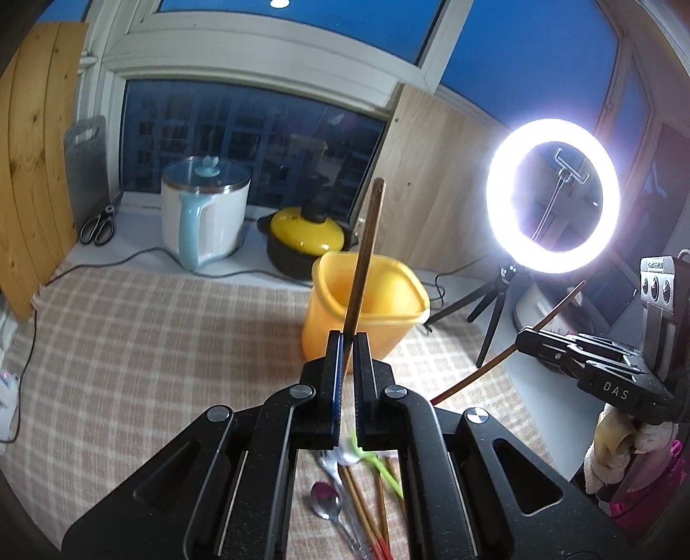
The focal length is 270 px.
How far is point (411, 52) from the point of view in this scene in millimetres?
413

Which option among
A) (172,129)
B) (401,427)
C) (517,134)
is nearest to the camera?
(401,427)

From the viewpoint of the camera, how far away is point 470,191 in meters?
0.598

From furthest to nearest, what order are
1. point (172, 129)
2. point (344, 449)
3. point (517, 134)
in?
point (172, 129) > point (517, 134) > point (344, 449)

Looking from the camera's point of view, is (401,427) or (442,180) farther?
(442,180)

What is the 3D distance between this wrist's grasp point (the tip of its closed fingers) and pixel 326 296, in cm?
14.9

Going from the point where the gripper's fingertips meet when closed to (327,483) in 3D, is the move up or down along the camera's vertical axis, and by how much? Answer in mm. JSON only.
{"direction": "down", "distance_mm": 208}

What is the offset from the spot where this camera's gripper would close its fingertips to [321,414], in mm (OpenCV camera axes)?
(-7, 8, -58)

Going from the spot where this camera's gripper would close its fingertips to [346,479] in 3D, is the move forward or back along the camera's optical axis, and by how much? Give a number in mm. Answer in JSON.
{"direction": "forward", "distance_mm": 110}

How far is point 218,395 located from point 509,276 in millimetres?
493

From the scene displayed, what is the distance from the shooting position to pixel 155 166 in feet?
1.551

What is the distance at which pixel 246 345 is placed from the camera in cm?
34.6

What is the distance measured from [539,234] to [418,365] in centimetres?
30.9

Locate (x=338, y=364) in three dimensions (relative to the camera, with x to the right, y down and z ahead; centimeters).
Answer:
(-0.3, 3.4, 9.4)

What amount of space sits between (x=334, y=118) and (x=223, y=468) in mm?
614

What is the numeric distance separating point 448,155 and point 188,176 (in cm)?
53.2

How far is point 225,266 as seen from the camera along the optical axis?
45.3cm

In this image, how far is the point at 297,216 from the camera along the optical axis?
0.474m

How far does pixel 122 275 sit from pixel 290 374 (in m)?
0.338

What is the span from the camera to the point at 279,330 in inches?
15.34

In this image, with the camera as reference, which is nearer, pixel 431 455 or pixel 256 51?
pixel 431 455

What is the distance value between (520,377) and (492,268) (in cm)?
40.5

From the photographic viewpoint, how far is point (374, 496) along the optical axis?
230mm

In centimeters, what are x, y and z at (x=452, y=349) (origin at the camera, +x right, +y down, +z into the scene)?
(21.1, 15.3, 48.5)

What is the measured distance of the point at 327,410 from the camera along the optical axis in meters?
0.073

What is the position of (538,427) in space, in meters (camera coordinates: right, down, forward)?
(0.395, 0.320, 0.368)

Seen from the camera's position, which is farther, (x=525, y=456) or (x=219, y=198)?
(x=219, y=198)
